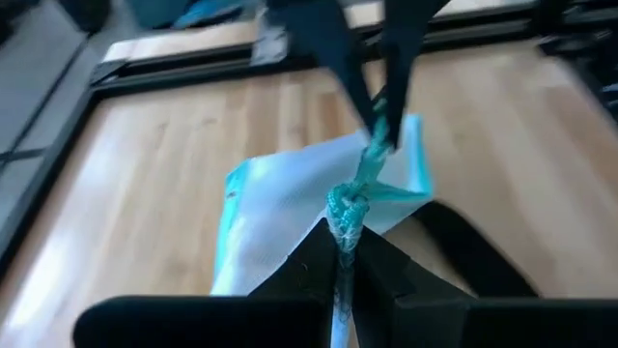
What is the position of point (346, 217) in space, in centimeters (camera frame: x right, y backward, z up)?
(1.1, -9.6, -1.2)

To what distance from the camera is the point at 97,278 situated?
349mm

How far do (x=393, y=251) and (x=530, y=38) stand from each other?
0.560 meters

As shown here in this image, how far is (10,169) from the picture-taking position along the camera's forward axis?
1796 millimetres

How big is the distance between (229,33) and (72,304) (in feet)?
1.671

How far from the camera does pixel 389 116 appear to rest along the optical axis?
0.142 metres

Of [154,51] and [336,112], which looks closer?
[336,112]

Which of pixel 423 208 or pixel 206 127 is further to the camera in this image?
pixel 206 127

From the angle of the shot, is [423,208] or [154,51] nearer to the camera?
[423,208]

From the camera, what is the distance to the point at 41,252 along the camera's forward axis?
380mm

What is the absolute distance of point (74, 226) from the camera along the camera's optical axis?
1.298ft

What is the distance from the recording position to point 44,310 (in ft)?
1.103

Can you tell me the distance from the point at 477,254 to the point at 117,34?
3206 millimetres

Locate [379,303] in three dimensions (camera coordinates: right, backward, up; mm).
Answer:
(14, -66, -27)

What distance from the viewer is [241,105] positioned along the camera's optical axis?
0.487m

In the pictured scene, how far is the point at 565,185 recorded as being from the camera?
33.6 centimetres

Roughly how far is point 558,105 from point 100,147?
650 mm

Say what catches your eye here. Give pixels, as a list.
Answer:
- teal drawstring (350, 209)
